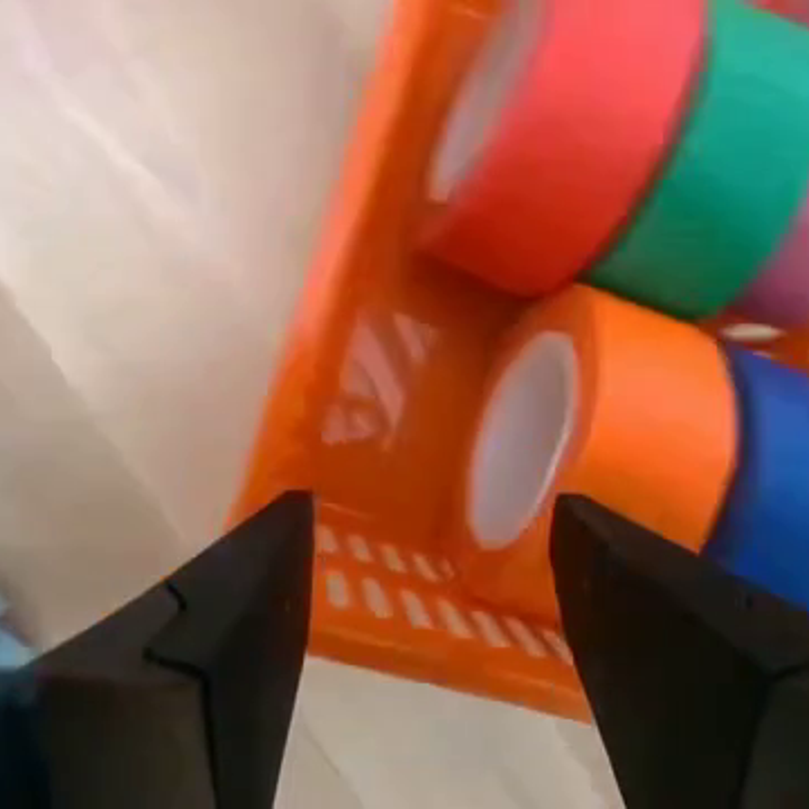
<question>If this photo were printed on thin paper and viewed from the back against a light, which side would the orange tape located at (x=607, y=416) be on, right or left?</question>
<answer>left</answer>
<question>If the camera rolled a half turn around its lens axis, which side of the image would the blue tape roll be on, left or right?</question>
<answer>left</answer>
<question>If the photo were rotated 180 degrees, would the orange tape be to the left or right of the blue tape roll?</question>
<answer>right</answer>
